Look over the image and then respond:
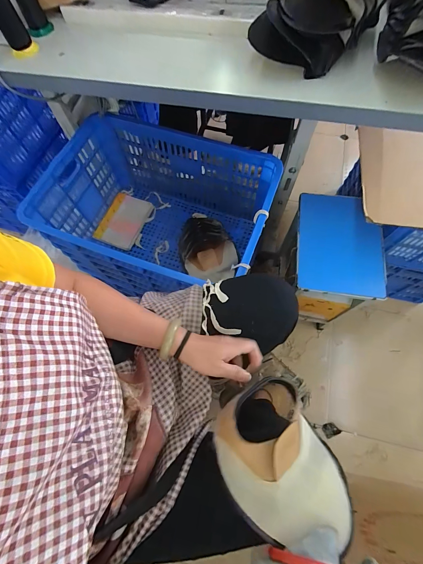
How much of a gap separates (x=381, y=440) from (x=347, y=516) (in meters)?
0.759

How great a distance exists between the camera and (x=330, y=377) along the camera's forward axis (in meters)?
1.049

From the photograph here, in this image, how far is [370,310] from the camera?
112.6 cm

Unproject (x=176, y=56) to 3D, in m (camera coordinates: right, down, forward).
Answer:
(-0.088, -0.552, 0.644)

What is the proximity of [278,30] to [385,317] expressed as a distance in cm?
106.5

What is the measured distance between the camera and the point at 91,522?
210 millimetres

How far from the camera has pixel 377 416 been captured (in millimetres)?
987

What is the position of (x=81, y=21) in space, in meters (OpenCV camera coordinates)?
(-0.320, -0.641, 0.643)

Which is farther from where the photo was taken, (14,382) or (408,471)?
(408,471)

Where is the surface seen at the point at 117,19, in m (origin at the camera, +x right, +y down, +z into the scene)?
(-0.228, -0.631, 0.630)

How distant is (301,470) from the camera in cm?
37.5

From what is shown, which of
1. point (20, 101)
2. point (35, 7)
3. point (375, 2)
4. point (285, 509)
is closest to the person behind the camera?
point (285, 509)

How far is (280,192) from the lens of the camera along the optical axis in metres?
0.939

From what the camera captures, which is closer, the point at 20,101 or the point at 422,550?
the point at 422,550

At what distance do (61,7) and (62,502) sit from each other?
3.202 ft

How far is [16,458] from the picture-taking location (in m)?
0.186

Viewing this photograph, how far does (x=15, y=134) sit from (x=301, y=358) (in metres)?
1.347

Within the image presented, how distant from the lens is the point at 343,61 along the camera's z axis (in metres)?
0.516

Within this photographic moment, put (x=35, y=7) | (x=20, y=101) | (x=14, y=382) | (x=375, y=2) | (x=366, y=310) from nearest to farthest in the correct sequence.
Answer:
(x=14, y=382) < (x=375, y=2) < (x=35, y=7) < (x=20, y=101) < (x=366, y=310)

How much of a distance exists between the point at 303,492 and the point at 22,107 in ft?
4.214

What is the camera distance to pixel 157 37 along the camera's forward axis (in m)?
0.630

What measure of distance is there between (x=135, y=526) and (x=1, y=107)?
3.849 ft

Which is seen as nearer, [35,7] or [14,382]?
[14,382]
